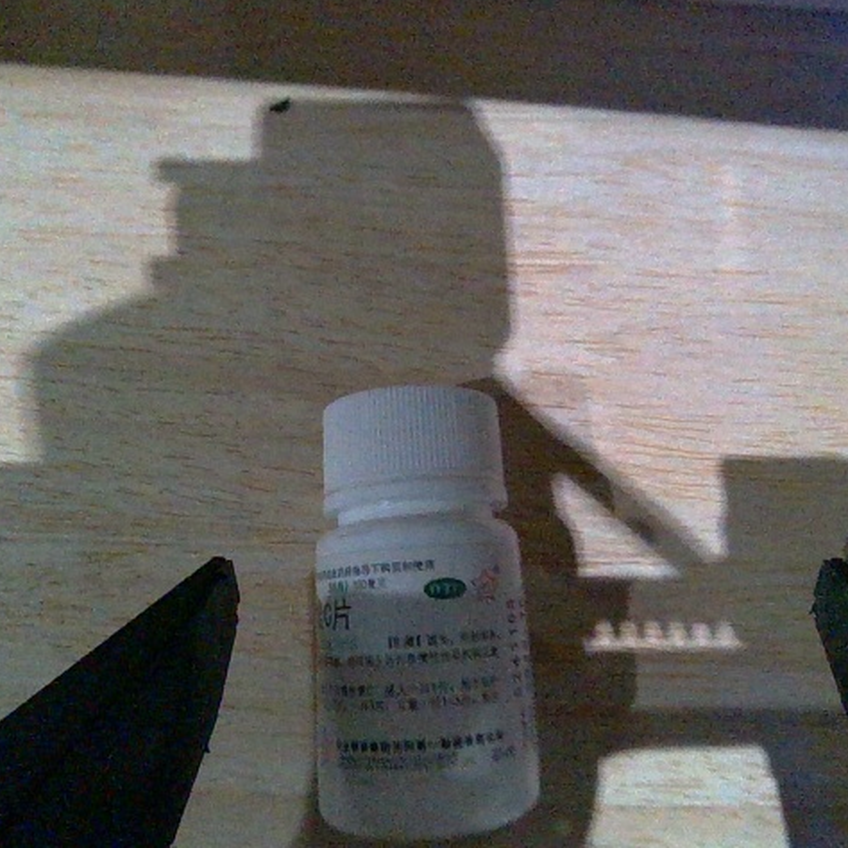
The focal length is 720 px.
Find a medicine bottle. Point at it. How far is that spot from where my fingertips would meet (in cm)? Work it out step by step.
Where the fingertips would meet: pixel (519, 587), depth ≈ 10.0 cm
Medicine bottle: pixel (424, 700), depth ≈ 8.9 cm
Forward = object depth - fingertip depth = 8.9 - 10.0 = -1.1 cm
Right of the fingertips ≈ -1.3 cm
Down from the fingertips ≈ 1.2 cm
Distance = √(forward² + right² + down²) = √((-1.1)² + (-1.3)² + 1.2²) = 2.1 cm
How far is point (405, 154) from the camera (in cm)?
14.0
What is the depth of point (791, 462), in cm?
12.5
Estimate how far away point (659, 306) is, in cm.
13.2
